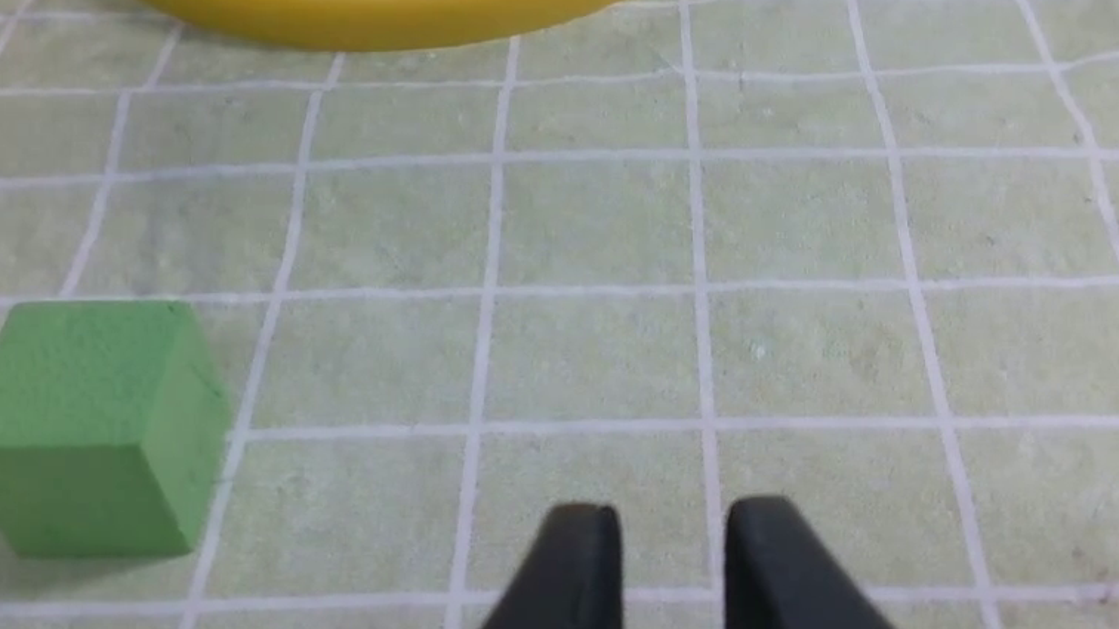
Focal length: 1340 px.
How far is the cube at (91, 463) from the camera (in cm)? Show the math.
Physical span ≈ 4.9 cm
Edges: (91, 301), (91, 557)
Span in the image = 557 − 301 = 256 px
Depth = focal length × physical span ÷ span in the image = 1340 × 4.9 ÷ 256 = 25.6 cm
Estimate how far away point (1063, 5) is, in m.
0.392
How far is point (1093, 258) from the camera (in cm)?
31.3
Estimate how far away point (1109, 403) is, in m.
0.281
